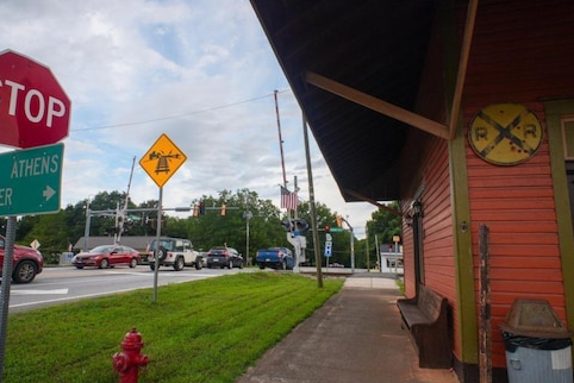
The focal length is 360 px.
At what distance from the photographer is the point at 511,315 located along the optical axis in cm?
352

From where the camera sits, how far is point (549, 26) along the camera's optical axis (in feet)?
13.5

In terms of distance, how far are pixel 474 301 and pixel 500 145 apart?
169 cm

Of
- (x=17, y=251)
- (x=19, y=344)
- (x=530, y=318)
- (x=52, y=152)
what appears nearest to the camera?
(x=52, y=152)

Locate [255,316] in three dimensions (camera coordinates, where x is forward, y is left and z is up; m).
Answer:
(6.44, 0.58, -2.30)

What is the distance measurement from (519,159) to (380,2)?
7.51ft

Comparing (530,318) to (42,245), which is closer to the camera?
(530,318)

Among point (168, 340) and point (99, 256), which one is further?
point (99, 256)

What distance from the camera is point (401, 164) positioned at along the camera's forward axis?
1000 centimetres

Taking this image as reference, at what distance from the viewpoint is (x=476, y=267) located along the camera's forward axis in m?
3.80

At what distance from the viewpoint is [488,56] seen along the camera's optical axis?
164 inches

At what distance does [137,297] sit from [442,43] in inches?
271

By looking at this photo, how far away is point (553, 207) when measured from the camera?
3769 millimetres

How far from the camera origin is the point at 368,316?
7.43 meters

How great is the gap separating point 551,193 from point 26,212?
477cm

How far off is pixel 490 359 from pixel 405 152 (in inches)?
242

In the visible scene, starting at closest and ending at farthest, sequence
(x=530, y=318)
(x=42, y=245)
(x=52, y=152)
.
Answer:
(x=52, y=152), (x=530, y=318), (x=42, y=245)

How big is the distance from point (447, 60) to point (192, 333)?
4.85 m

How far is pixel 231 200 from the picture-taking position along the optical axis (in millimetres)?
69265

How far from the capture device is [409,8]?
14.5 ft

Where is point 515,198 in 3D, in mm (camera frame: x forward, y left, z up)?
(3851, -2405, -75)

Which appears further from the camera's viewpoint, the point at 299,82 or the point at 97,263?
the point at 97,263

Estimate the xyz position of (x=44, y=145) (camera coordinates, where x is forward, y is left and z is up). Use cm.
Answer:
(267, 184, 34)
